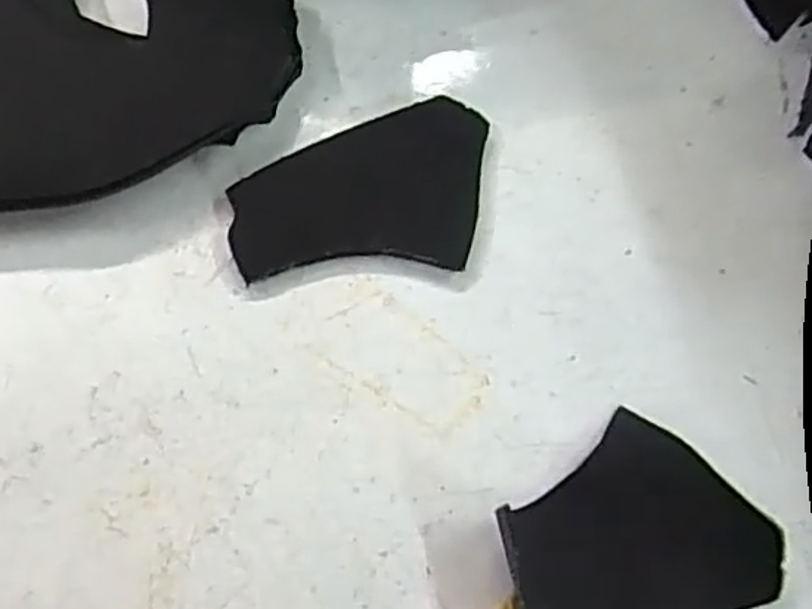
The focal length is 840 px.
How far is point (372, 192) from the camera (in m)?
0.468
